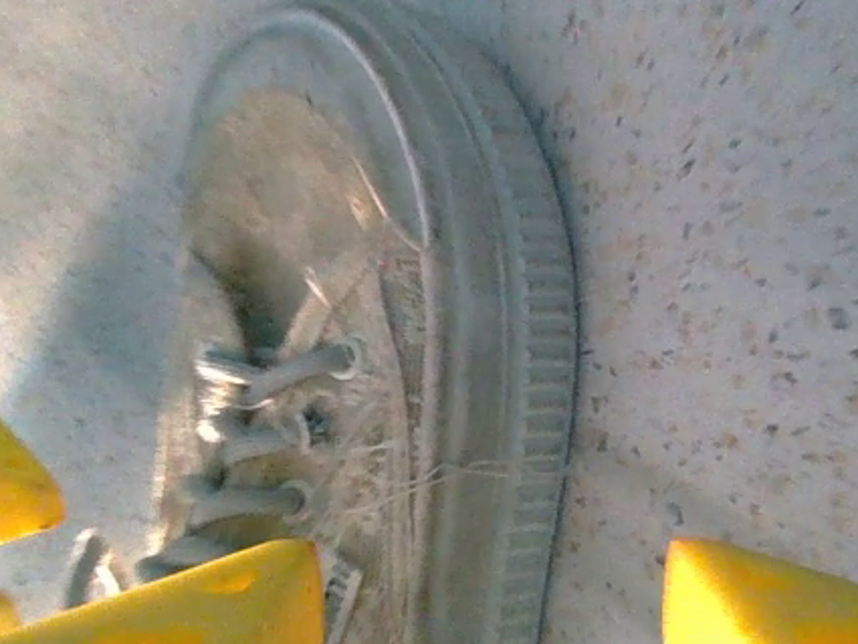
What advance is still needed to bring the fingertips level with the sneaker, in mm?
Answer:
64 millimetres
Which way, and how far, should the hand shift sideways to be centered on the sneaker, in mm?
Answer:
23 millimetres left
